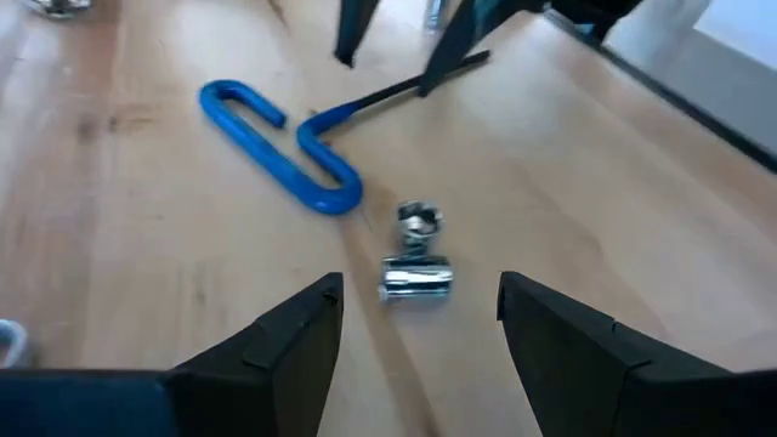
Input: From the camera's view, is it false that the blue-handled hex key at (273, 159) is to the left of the gripper?
Options: no | yes
Output: no
Input: If something is placed just right of the blue-handled hex key at (273, 159) in the picture, is it on the side of the blue-handled hex key at (273, 159) that faces the small silver socket at (418, 264)?
Options: yes | no
Output: yes
Input: Which of the blue-handled hex key at (273, 159) or the small silver socket at (418, 264) leaves more empty space between itself and the bottom of the image?
Options: the blue-handled hex key | the small silver socket
Output: the blue-handled hex key
